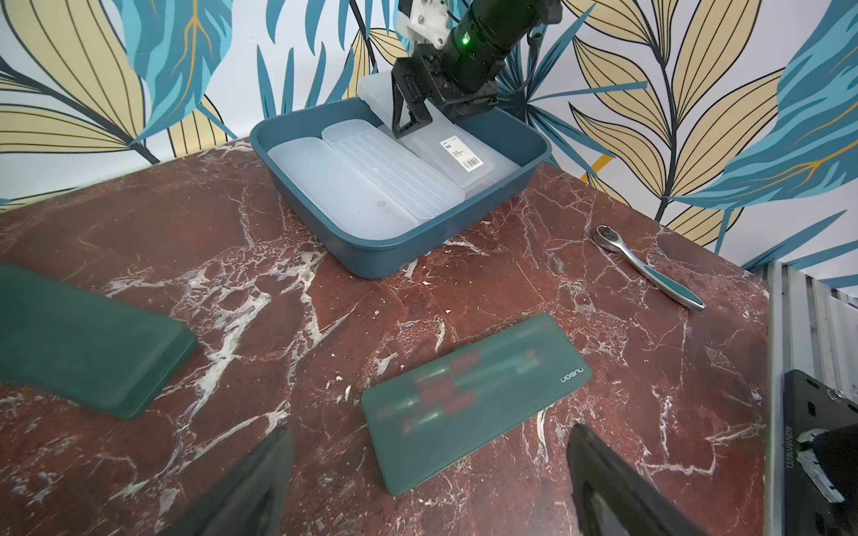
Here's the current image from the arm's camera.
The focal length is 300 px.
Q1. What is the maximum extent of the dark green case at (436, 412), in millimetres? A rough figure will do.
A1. About 194 millimeters.

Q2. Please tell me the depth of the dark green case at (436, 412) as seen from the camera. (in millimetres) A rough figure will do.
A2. About 234 millimeters.

